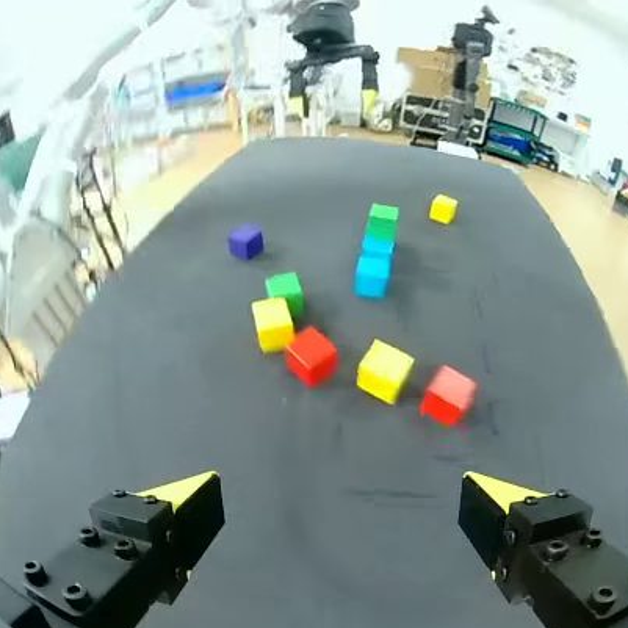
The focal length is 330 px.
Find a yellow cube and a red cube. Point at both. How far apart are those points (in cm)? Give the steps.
Yellow cube: at (386, 365), depth ≈ 25.2 cm
Red cube: at (448, 397), depth ≈ 23.9 cm
Gap in the image plane ≈ 5.2 cm
Depth gap = 25.2 - 23.9 = 1.3 cm
Distance = √(gap in the image plane² + depth gap²) = √(5.2² + 1.3²) = 5.4 cm
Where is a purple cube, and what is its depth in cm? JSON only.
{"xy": [246, 238], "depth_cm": 34.5}
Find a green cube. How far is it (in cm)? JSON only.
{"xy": [282, 285], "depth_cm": 29.6}
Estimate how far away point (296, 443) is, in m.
0.24
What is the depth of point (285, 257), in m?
0.37
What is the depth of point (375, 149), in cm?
64.5
